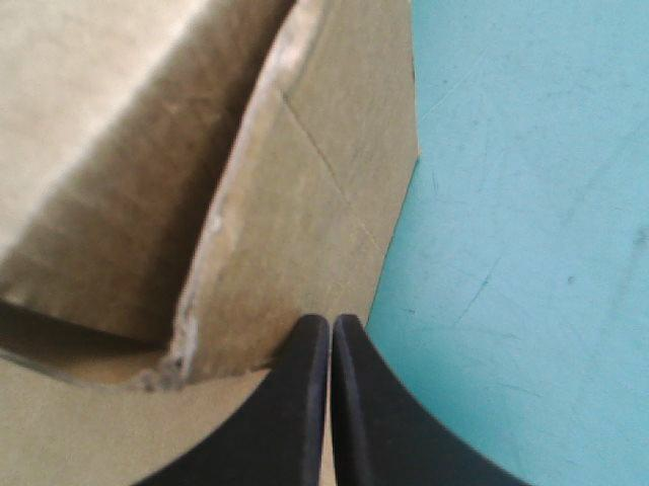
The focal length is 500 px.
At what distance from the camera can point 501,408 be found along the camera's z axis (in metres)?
0.22

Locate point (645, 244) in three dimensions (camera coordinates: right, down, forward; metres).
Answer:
(0.145, 0.011, 0.227)

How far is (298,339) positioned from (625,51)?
0.788ft

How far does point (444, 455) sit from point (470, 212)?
0.19 meters

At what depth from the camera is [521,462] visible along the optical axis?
21.3 cm

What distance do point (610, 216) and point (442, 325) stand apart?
0.303 feet

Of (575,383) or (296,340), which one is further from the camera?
(575,383)

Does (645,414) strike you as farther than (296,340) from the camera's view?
Yes

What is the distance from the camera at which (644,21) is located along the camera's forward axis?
0.25m

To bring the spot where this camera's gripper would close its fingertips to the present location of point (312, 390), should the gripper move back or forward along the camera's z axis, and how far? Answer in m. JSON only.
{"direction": "back", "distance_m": 0.037}

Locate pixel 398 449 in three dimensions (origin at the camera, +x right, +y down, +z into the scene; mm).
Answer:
(10, 31, 68)

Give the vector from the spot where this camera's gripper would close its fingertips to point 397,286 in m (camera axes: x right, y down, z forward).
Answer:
(0.034, 0.000, 0.118)

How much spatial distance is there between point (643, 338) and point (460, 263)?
0.266ft

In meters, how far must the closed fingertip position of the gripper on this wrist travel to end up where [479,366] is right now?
0.13

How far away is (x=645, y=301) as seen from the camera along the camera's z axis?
0.725ft

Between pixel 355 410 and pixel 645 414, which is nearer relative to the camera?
pixel 355 410

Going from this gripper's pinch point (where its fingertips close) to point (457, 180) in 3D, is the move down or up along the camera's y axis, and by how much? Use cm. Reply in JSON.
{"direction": "up", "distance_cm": 5.1}

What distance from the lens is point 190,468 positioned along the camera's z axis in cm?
6.2

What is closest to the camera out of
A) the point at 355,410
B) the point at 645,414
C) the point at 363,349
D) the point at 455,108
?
the point at 355,410

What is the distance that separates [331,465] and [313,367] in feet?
0.51

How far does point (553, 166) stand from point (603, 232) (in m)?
0.04

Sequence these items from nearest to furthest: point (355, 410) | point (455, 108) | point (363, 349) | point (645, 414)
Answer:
point (355, 410)
point (363, 349)
point (645, 414)
point (455, 108)

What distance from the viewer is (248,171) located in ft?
0.25

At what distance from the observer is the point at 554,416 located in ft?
0.71

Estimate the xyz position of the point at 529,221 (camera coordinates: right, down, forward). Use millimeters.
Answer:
(98, 1, 238)

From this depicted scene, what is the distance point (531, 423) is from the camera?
21.6 centimetres

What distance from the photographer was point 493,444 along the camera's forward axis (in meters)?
0.22
